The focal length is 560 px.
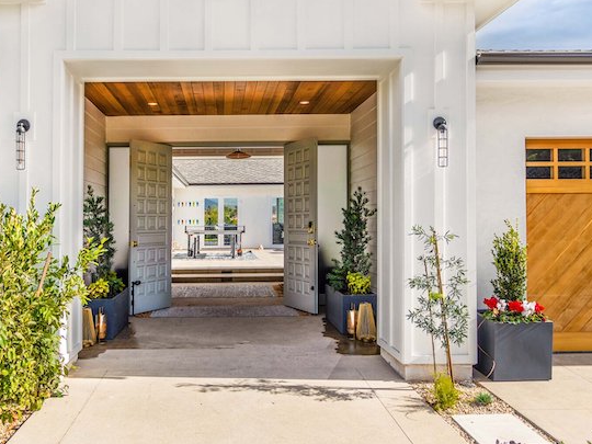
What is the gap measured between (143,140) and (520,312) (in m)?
6.35

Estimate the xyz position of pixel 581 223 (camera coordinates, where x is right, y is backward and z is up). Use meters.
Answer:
(3.22, -6.98, 0.01)

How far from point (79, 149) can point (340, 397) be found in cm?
376

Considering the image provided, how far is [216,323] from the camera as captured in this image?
8.42m

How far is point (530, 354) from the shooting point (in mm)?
5987

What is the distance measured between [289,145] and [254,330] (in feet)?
11.8

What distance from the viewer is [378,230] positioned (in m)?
6.47

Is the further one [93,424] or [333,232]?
[333,232]

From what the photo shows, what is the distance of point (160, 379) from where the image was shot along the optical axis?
5.63 meters

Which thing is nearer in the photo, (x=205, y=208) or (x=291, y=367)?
(x=291, y=367)

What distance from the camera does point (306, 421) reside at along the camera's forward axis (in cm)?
470

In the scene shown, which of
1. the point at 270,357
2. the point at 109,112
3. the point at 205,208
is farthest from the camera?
the point at 205,208

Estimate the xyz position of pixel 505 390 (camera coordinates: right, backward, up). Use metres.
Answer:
(1.92, -5.73, -1.56)

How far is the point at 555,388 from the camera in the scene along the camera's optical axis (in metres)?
5.82

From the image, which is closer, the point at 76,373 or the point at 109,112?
the point at 76,373

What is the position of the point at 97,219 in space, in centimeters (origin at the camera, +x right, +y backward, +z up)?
(-300, -814, 3)

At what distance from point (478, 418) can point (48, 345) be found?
3.56 metres

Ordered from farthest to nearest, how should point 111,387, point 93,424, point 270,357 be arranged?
point 270,357
point 111,387
point 93,424

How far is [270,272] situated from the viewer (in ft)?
49.7

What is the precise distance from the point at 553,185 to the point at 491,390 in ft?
8.39

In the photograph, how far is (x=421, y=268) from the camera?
19.1 feet

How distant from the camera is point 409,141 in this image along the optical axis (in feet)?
18.7

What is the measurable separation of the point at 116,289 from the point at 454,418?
490 centimetres
